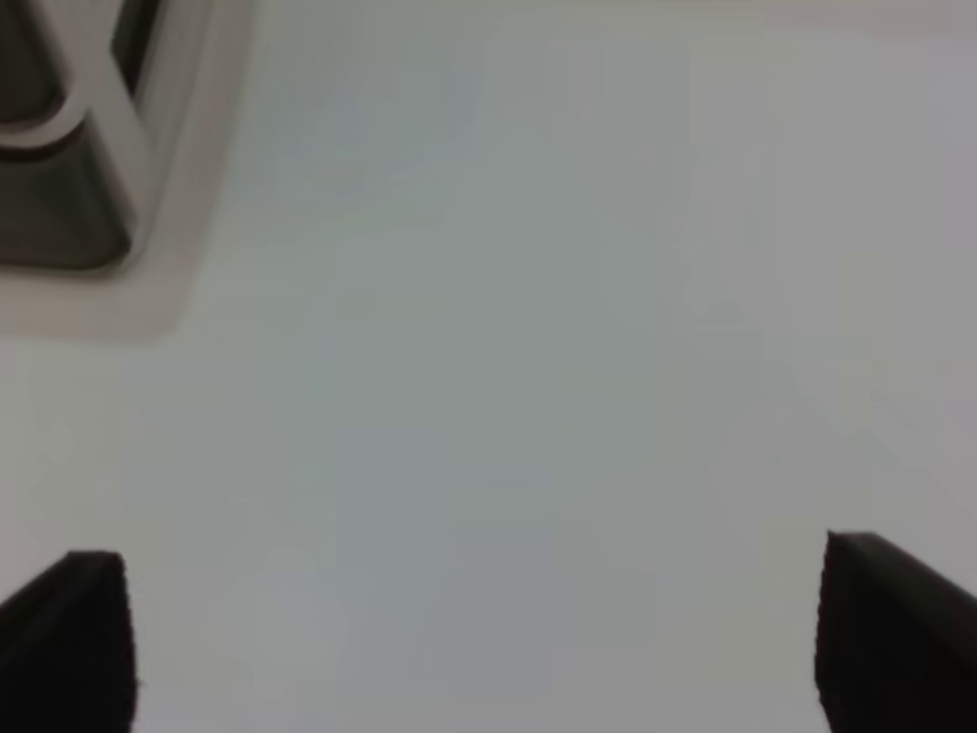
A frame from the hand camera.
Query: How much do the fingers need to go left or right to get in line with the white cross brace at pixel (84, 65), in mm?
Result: Left 113 millimetres
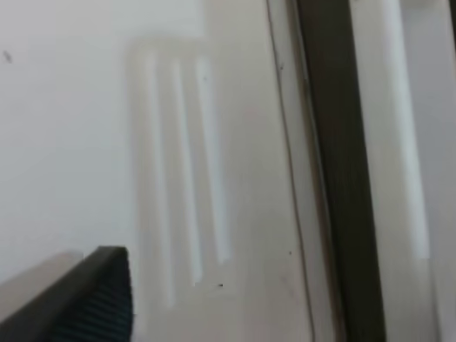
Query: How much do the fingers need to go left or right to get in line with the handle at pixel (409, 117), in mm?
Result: Right 27 millimetres
